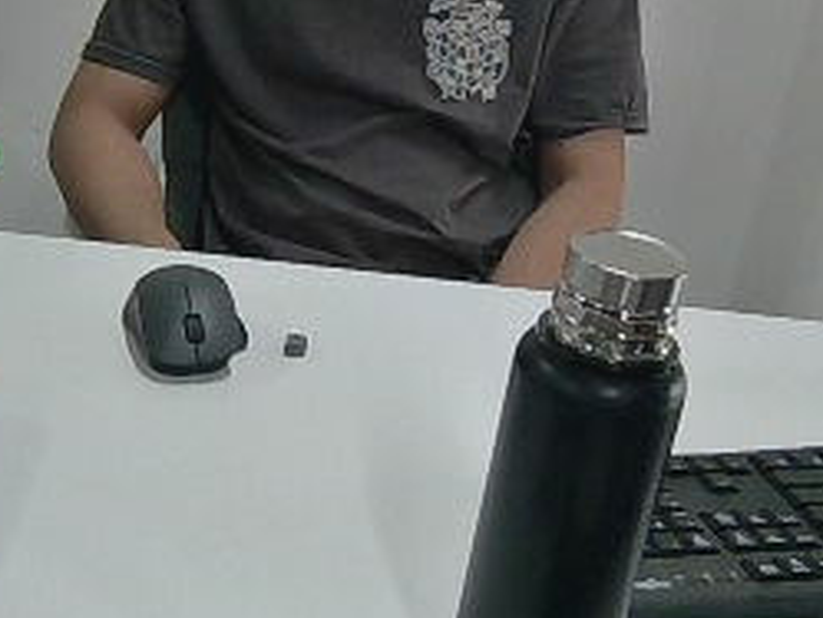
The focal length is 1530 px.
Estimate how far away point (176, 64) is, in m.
1.433
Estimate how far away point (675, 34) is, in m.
2.351
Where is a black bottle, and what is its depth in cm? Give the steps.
Pixel: (560, 497)
Endpoints: (487, 475), (650, 515)
Apparent span = √((650 - 487)² + (515 - 475)²) = 168 px
True span ≈ 6.7 cm
Depth = focal length · true span / apparent span = 1530 · 6.7 / 168 = 61.0 cm
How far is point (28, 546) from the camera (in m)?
0.731
